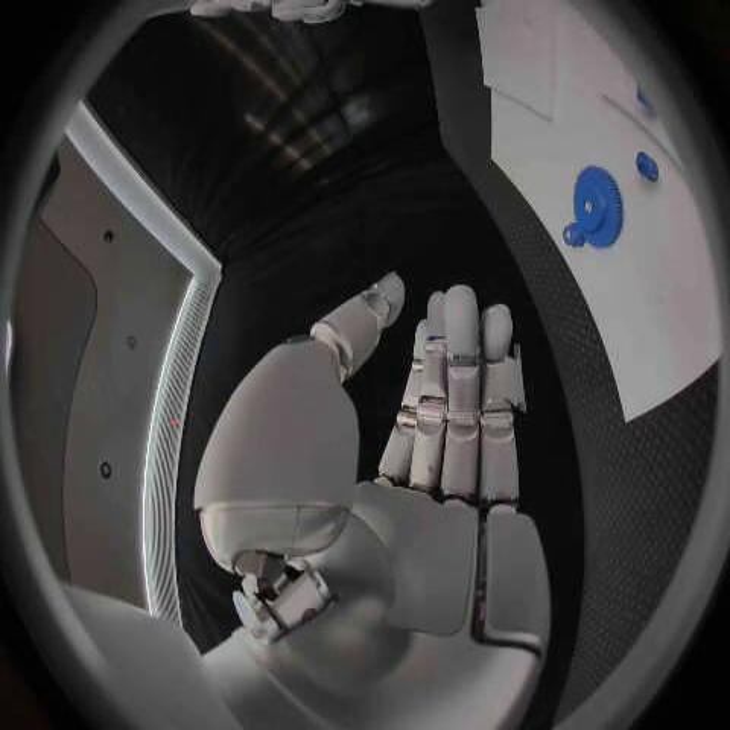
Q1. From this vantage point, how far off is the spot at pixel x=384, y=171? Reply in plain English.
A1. The z-distance from the camera to the spot at pixel x=384, y=171 is 97.3 cm.

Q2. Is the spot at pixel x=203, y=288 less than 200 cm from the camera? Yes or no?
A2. yes

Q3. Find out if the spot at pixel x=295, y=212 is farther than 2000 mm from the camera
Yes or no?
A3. no

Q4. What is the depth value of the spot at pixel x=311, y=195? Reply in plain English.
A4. Along the camera's viewing axis, the spot at pixel x=311, y=195 is 112.5 cm out.

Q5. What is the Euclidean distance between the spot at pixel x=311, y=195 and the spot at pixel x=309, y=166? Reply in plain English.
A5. The spot at pixel x=309, y=166 lies at a distance from the spot at pixel x=311, y=195 of about 15.5 cm.

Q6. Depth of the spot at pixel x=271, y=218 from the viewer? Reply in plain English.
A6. The distance from the camera to the spot at pixel x=271, y=218 is 120.7 cm.

